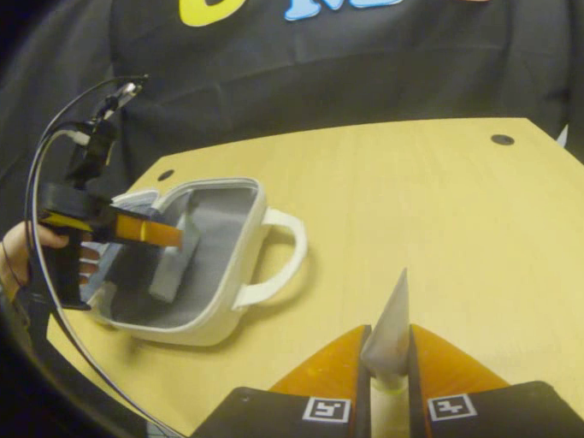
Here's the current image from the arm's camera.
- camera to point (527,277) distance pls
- Depth: 9in.
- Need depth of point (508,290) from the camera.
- Roughly 9in.
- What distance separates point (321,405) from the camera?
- Somewhere near 3in.
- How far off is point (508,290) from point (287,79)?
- Roughly 30in.
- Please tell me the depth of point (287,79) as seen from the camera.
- 28in from the camera.
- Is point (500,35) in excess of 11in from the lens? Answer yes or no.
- Yes.
